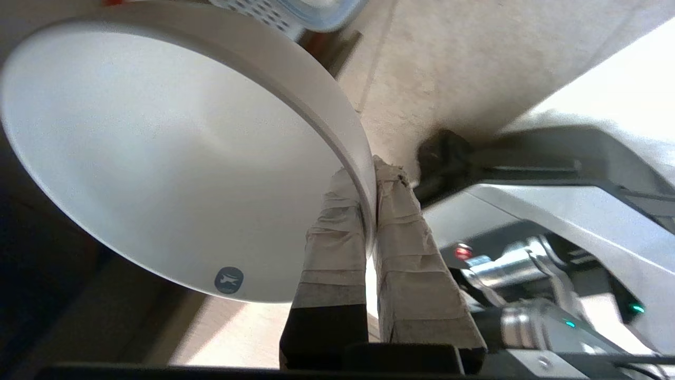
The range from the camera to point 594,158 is 49.4 cm.
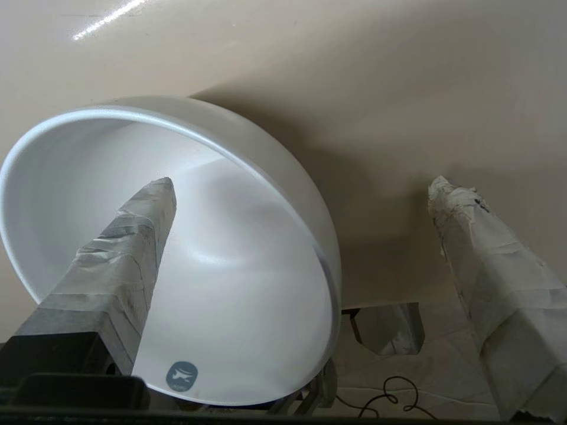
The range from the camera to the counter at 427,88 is 12.6 cm.
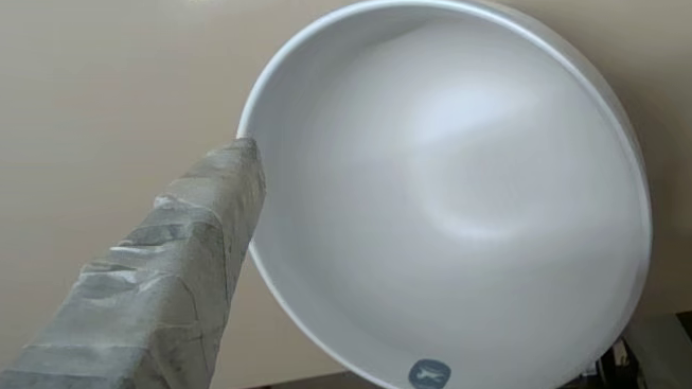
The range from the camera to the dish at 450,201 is 21.6 cm.
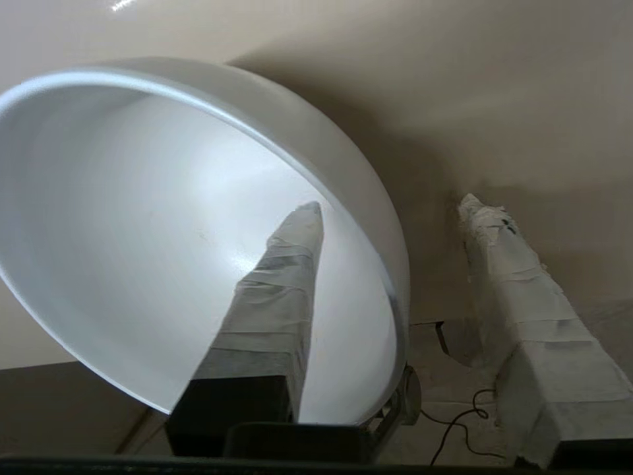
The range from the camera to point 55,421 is 110.8 cm.
